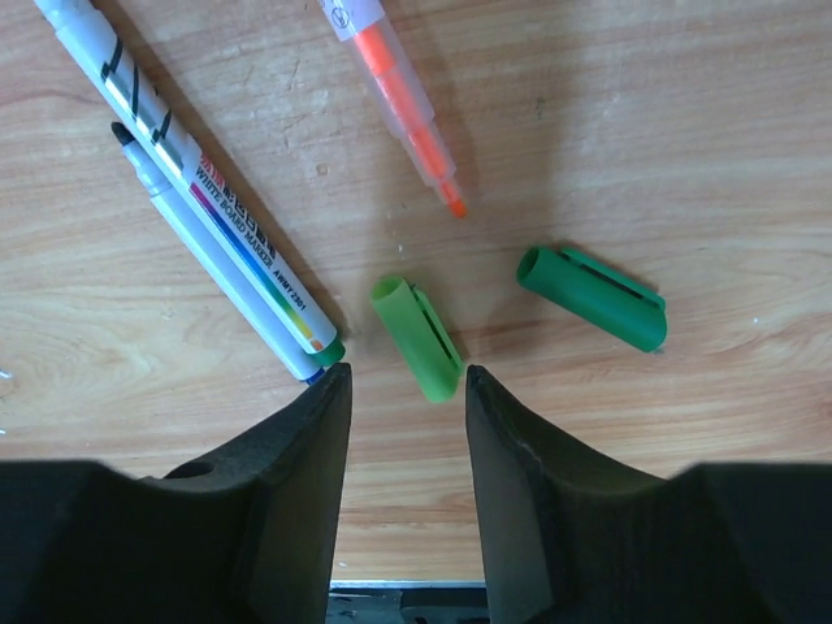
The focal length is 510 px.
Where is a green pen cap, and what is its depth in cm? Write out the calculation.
Pixel: (564, 276)
Edge pixels: (525, 254), (667, 331)
Span in the image = √((667 - 525)² + (331 - 254)²) = 162 px
Actual span ≈ 4.1 cm
Depth = focal length · actual span / span in the image = 510 · 4.1 / 162 = 12.9 cm
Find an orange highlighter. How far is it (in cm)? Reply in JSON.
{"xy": [359, 22], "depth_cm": 9.3}
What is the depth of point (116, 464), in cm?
21.5
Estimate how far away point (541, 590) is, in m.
0.07
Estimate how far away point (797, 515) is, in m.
0.03
